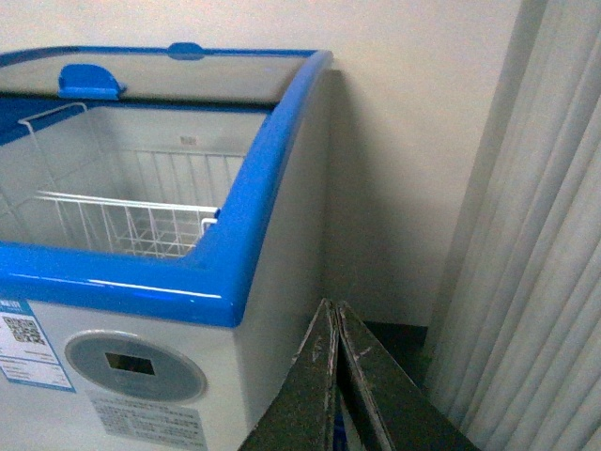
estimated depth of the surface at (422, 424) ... 61 millimeters
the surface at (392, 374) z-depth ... 71 millimeters
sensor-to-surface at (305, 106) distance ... 466 millimeters
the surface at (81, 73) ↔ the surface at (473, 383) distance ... 886 millimeters
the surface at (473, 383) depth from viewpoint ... 769 millimeters
